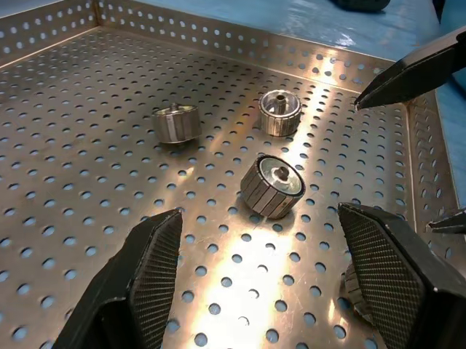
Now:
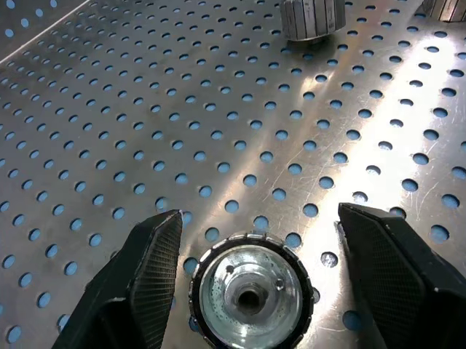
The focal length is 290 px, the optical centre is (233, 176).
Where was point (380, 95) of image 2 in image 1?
[224, 188]
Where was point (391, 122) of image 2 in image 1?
[229, 209]
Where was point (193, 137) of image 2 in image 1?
[65, 222]
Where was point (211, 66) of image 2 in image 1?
[91, 157]
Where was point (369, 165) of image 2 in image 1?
[210, 244]
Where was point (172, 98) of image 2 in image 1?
[50, 185]
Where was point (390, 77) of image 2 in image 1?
[232, 174]
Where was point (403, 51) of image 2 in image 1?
[243, 155]
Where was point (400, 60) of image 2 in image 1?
[240, 161]
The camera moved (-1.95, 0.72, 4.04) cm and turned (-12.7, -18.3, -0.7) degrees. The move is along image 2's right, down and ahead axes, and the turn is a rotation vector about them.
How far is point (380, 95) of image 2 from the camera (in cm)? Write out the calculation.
In image 1: (224, 188)
Lens distortion: small
Without the rotation = (224, 188) rotated by (12.7, 18.3, 0.7) degrees = (320, 122)
Parallax in x = 320 - 380 = -60 px
Pixels from centre = 320 - 233 = 87 px
Depth = (focal length · move right - pixels from centre · move ahead) / parallax = (290 · (-1.95) - 87 · 4.04) / (-60) = (-565.5 - 351.48) / (-60) = -916.98 / (-60) = 15.3 cm
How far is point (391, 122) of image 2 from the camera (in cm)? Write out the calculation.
In image 1: (229, 209)
Lens distortion: small
Without the rotation = (229, 209) rotated by (12.7, 18.3, 0.7) degrees = (325, 144)
Parallax in x = 325 - 391 = -66 px
Pixels from centre = 325 - 233 = 92 px
Depth = (focal length · move right - pixels from centre · move ahead) / parallax = (290 · (-1.95) - 92 · 4.04) / (-66) = (-565.5 - 371.68) / (-66) = -937.18 / (-66) = 14.2 cm
